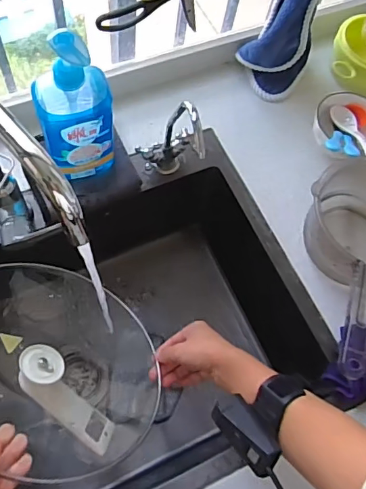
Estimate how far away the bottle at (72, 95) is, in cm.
60.6
